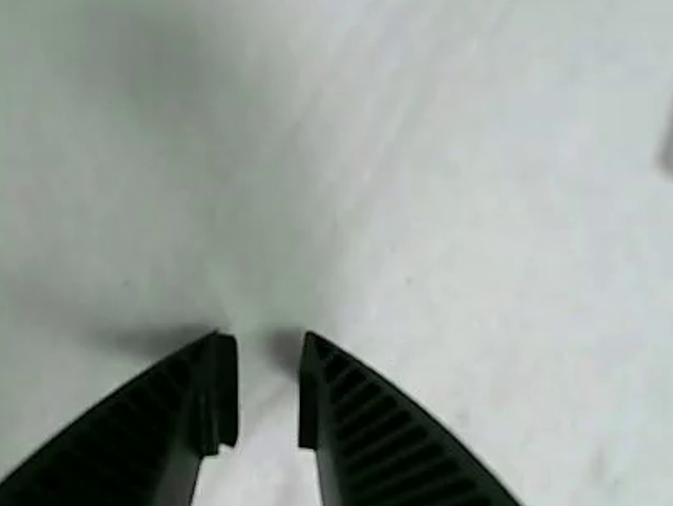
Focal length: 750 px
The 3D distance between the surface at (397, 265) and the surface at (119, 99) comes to 6.5 centimeters.
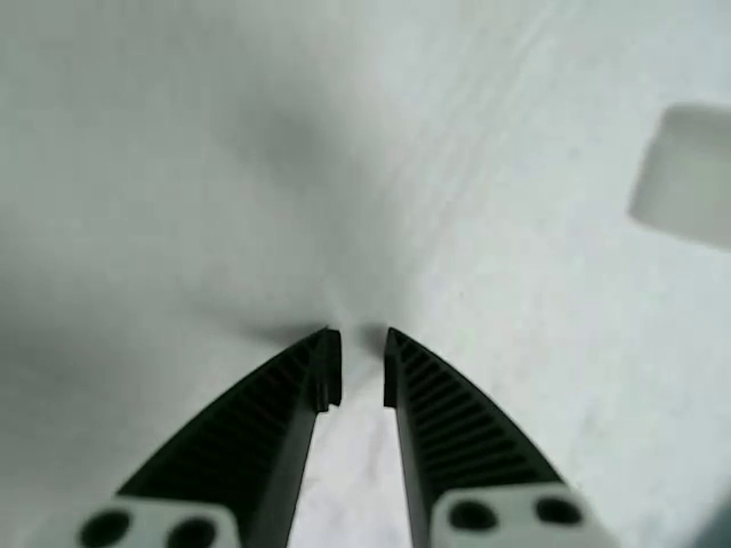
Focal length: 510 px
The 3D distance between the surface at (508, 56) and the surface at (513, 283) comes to 6.5 centimeters.
